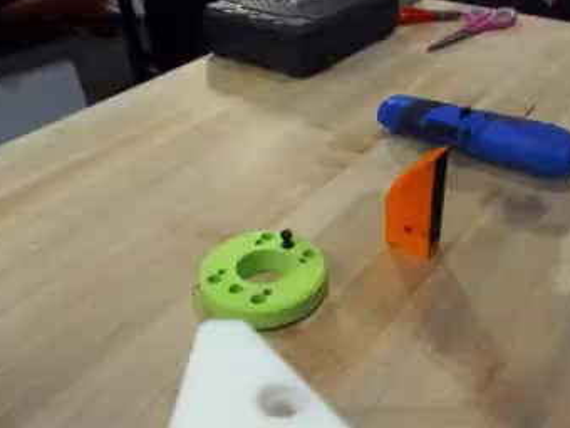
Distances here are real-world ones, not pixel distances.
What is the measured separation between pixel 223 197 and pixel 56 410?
23.4cm

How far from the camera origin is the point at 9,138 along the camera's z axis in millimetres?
1564

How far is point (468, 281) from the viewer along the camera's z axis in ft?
1.411

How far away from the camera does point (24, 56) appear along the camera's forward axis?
1.541m

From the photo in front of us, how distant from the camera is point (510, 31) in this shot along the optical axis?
86.9cm

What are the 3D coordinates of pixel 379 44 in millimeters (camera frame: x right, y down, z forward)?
(131, -231, 842)

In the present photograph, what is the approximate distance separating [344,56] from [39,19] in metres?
0.967

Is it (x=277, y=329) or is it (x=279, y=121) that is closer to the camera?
(x=277, y=329)

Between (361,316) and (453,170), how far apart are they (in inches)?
8.43

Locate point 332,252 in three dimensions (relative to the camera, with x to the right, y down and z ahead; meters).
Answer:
(0.037, 0.030, 0.469)

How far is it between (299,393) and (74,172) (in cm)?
50.6

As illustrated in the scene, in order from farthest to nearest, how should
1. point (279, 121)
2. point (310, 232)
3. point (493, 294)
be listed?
point (279, 121)
point (310, 232)
point (493, 294)

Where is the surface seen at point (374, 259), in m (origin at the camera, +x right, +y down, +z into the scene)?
(0.068, 0.034, 0.458)

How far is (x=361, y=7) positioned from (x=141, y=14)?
2.209m

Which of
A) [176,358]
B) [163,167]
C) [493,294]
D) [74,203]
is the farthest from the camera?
[163,167]

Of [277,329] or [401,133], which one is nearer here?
[277,329]

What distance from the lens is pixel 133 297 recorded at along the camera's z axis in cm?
44.2

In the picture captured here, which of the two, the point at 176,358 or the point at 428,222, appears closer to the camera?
the point at 176,358

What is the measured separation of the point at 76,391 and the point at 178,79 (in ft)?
1.563

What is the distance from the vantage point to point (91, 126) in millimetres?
675

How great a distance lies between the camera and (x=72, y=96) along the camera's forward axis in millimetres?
1633

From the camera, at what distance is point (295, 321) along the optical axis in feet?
1.341

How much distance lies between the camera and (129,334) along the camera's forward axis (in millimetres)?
411
